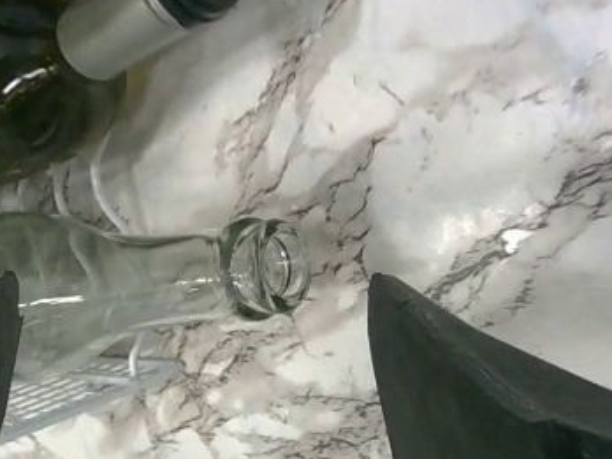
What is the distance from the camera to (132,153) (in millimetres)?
313

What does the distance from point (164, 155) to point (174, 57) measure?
0.142ft

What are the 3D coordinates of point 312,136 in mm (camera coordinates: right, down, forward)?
(2, -32, 241)

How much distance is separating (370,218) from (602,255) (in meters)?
0.072

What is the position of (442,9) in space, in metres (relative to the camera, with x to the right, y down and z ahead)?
(0.039, -0.063, 0.202)

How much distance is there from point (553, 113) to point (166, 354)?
0.204m

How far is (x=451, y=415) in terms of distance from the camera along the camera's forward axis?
10.4 centimetres

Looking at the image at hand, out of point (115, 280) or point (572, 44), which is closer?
point (572, 44)

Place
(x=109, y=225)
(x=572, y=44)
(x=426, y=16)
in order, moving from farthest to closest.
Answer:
(x=109, y=225), (x=426, y=16), (x=572, y=44)

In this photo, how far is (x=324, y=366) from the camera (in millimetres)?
255

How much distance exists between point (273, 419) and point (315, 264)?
7.2 cm

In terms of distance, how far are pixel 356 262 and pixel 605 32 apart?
103 millimetres

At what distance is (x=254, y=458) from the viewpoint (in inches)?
11.42

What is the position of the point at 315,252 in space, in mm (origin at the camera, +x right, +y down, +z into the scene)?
(3, 8, 249)

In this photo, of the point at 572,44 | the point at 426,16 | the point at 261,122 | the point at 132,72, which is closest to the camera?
the point at 572,44

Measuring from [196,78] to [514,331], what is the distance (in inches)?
6.08

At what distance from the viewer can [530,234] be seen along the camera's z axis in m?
0.196

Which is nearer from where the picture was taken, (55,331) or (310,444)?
(55,331)

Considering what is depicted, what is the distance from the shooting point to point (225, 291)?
0.210 m

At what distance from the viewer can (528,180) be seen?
19.4 cm

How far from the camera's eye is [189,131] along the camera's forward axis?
11.20 inches

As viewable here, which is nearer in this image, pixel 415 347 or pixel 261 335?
pixel 415 347

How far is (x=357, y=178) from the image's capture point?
0.759 ft
